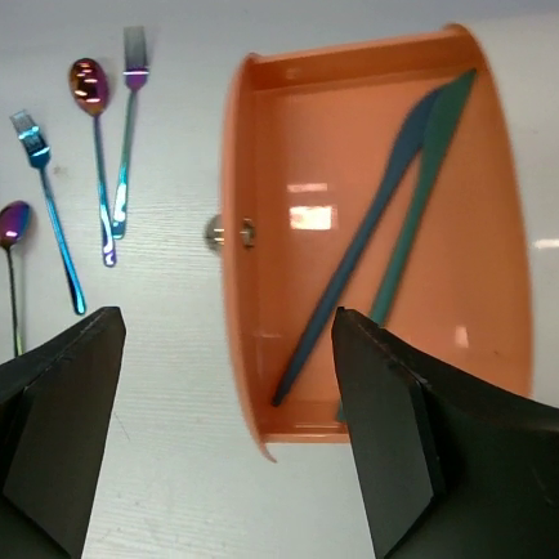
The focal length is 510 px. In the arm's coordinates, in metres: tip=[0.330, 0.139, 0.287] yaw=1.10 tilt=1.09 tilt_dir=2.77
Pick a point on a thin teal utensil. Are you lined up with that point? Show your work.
Thin teal utensil: at (448, 108)
Going straight down, the gripper lands at: (271, 336)
Offset right in the image ≈ 0.093 m
Offset up in the image ≈ 0.110 m
Image right, in the arm's axes = (cos(yaw), sin(yaw)) = (cos(1.10), sin(1.10)) = (0.454, 0.891)
Image up, in the arm's axes = (-sin(yaw), cos(yaw)) = (-0.891, 0.454)
Move = offset right × image right + offset up × image up = 0.093 × (0.454, 0.891) + 0.110 × (-0.891, 0.454) = (-0.056, 0.133) m
Goal = tip + move = (0.330, 0.139) + (-0.056, 0.133) = (0.274, 0.272) m
Length of the move = √((-0.056)² + 0.133²) = 0.144 m
Lined up (within 0.02 m)? 0.144 ≥ 0.02, so no
